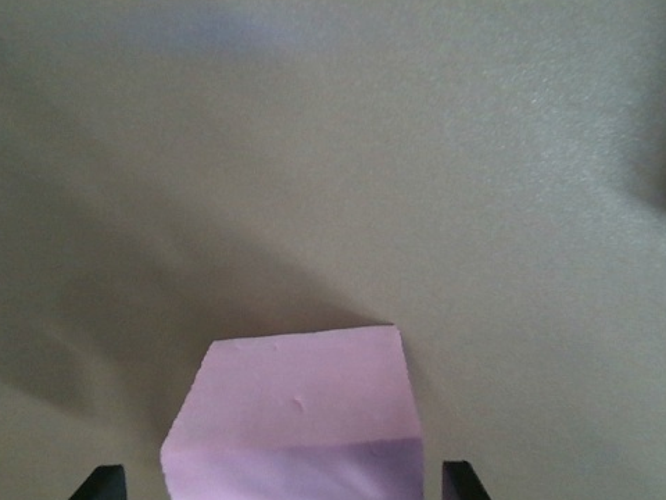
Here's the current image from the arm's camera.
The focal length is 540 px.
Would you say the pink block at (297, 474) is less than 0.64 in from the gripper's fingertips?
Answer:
no
